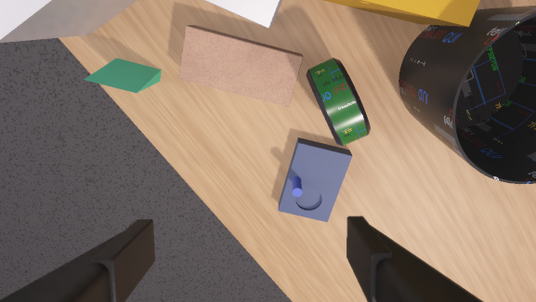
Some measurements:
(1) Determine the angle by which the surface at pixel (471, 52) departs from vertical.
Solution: 0 degrees.
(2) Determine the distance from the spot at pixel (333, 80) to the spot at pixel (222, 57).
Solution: 117mm.
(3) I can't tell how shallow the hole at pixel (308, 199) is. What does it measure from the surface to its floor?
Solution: 4mm.
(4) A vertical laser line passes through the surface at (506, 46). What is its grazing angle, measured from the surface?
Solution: 90 degrees.
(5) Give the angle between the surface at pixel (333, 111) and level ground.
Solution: 9 degrees.
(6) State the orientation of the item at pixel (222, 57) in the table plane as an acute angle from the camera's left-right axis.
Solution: 14 degrees.
